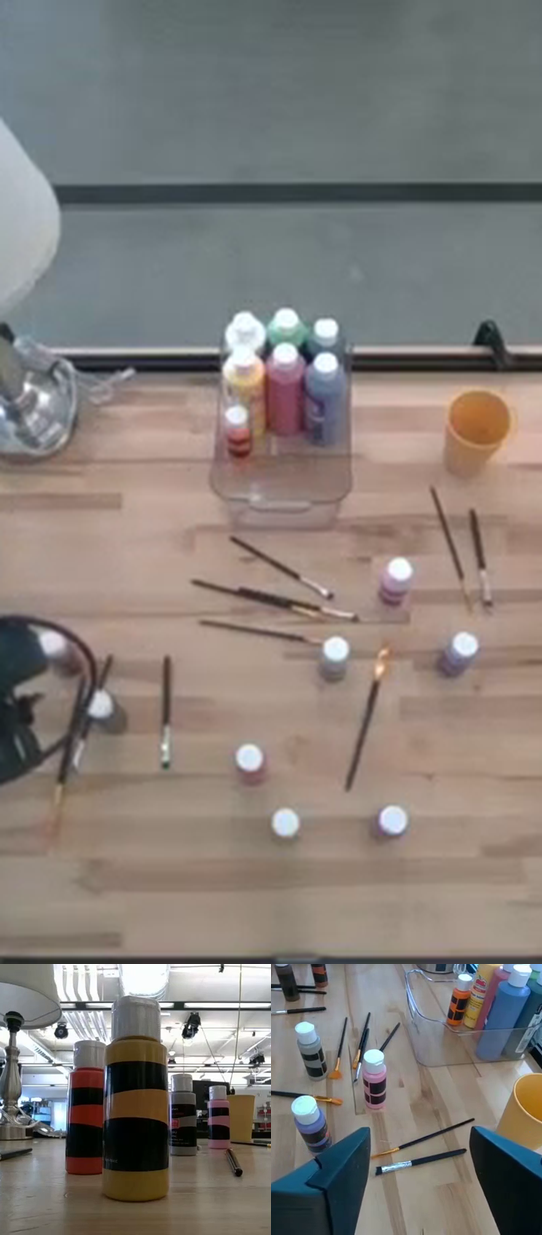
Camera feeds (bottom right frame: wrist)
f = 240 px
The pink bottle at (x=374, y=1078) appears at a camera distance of 0.332 m.
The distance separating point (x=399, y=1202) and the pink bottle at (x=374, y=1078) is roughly 0.164 m.
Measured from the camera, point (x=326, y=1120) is 0.370 m away.
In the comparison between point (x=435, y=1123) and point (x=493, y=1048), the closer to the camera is point (x=435, y=1123).
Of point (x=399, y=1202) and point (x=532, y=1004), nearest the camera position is point (x=399, y=1202).
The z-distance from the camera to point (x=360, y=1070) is 0.435 m.
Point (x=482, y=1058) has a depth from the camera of 0.457 m.
